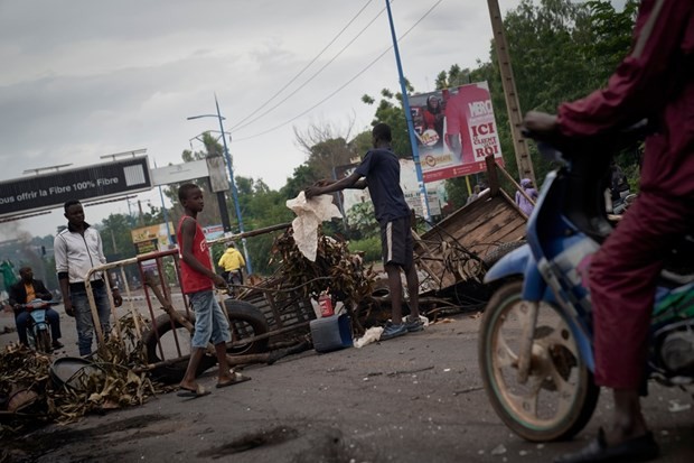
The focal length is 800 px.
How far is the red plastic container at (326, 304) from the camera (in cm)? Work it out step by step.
Endpoints: (323, 291), (328, 317)
Real size: about 29.5 cm
Apparent size = sqrt((328 - 323)^2 + (317 - 291)^2) = 26 px
Distance from the camera = focal length * real size / apparent size = 800 * 29.5 / 26 = 907.7 cm
